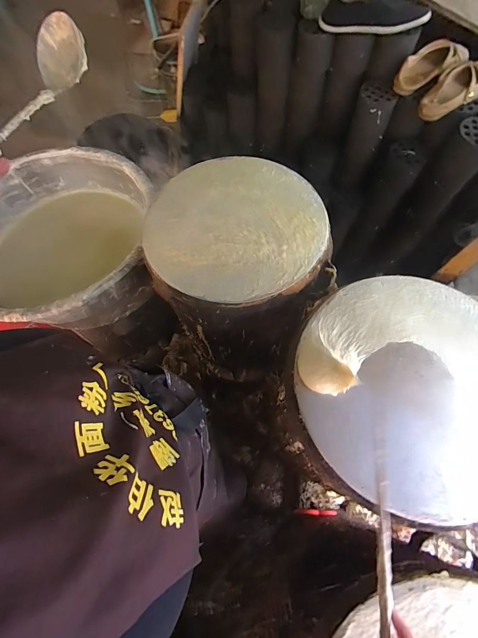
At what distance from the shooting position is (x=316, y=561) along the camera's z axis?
567 mm

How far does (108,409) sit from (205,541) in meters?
1.122

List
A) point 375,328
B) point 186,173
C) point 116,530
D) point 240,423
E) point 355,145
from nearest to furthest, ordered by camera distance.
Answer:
point 116,530
point 375,328
point 186,173
point 355,145
point 240,423

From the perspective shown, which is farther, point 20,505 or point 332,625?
point 332,625

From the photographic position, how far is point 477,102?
77.7 cm

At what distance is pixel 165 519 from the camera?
276mm

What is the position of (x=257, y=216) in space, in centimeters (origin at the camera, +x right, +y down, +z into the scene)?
(3.8, -21.0, 63.0)

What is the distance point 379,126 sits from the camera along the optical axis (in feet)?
2.767

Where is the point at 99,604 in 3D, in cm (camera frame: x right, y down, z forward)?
(-9.3, 19.2, 20.7)

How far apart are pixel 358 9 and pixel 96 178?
85.0 cm

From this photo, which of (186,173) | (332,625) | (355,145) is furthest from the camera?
(355,145)

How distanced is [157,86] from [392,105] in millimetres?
1754

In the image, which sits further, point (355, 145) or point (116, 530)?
point (355, 145)

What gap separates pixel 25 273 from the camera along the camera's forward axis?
1056mm

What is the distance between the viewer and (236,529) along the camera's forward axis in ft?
3.814

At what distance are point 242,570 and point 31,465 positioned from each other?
1.014 metres

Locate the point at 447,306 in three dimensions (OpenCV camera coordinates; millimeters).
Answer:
(358, -22, 530)

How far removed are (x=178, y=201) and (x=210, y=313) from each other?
261mm

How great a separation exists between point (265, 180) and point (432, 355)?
479mm

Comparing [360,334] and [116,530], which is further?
[360,334]

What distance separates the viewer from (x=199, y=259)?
0.600 meters

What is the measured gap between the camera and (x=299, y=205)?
646 mm

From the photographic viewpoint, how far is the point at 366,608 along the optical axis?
0.385 metres
